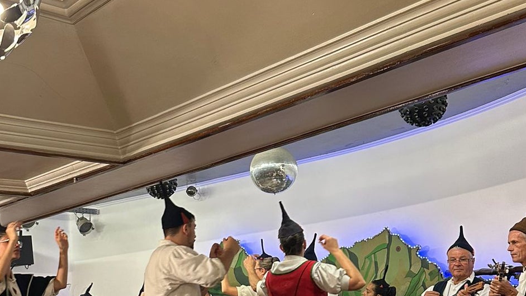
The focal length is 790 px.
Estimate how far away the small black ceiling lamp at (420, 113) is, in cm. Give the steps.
Edge pixels: (400, 116), (448, 100)
True span ≈ 35.0 cm
Apparent span = sqrt((448 - 400)^2 + (116 - 100)^2) = 51 px
Distance from the camera = focal length * true span / apparent span = 790 * 35.0 / 51 = 542.2 cm
